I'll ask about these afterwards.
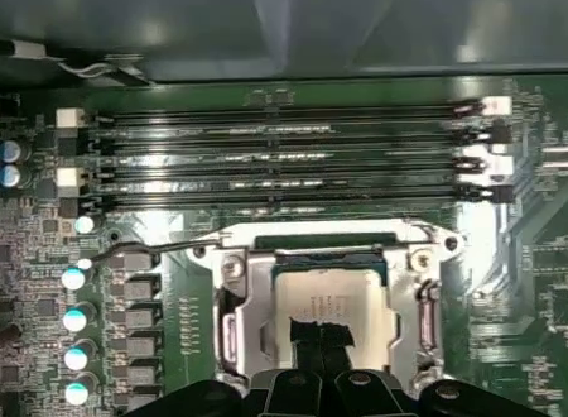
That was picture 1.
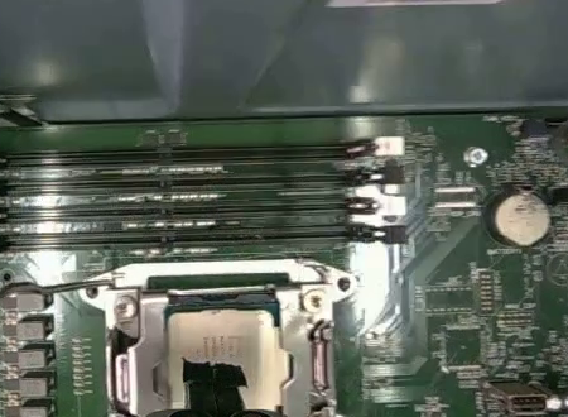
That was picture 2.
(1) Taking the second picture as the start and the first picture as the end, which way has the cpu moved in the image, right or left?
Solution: right
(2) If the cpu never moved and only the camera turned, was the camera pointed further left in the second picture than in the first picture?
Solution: no
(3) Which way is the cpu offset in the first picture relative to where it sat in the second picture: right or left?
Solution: right
